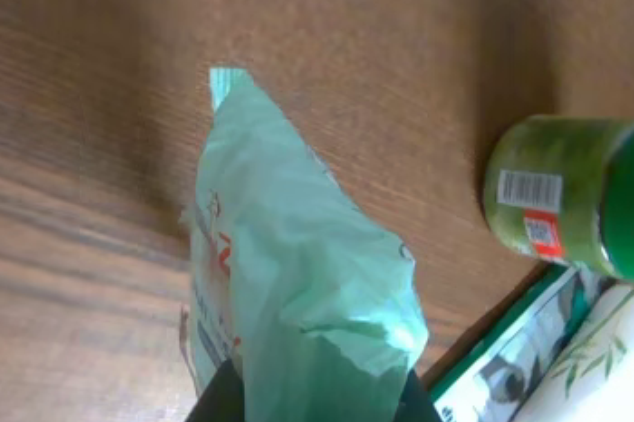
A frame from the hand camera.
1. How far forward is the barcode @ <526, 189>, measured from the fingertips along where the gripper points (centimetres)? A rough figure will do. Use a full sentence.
In the gripper's forward direction, the gap from the tips to the barcode @ <526, 189> measures 15 centimetres.
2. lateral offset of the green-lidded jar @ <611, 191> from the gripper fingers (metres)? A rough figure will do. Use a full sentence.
Measured sideways from the fingers, the position of the green-lidded jar @ <611, 191> is 0.11 metres to the right.
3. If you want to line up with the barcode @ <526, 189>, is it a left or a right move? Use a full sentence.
To bring the tool in line with the barcode @ <526, 189>, nudge it right.
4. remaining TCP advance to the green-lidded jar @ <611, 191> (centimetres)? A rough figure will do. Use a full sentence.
The axial distance from the jaws to the green-lidded jar @ <611, 191> is 13 centimetres.
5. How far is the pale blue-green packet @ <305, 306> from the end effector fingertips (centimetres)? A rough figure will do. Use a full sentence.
Right now, the pale blue-green packet @ <305, 306> is 2 centimetres from the gripper tips.
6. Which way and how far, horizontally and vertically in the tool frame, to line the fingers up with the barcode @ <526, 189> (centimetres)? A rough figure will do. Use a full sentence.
To line the gripper up with the barcode @ <526, 189> in its own frame, it should move 9 centimetres to the right and 4 centimetres down.
